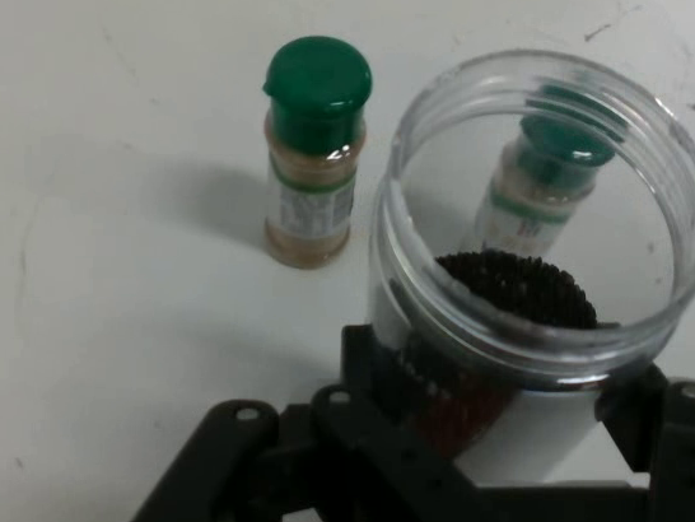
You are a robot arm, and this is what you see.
Prompt: Tell me which of the spot at pixel 358,113 and the spot at pixel 88,26 sits nearer to the lens.
Response: spot at pixel 358,113

Prompt: Say the depth of the spot at pixel 129,415. Give it in mm. Just the number.
Response: 298

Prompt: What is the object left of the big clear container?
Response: It is a small shaker bottle, like a spice bottle, with a green cap.

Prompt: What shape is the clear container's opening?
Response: The clear container's opening is round.

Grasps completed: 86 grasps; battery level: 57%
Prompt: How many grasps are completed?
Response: 86 grasps have been completed.

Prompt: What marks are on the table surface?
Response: The table has a few small dark scuffs and faint scratches.

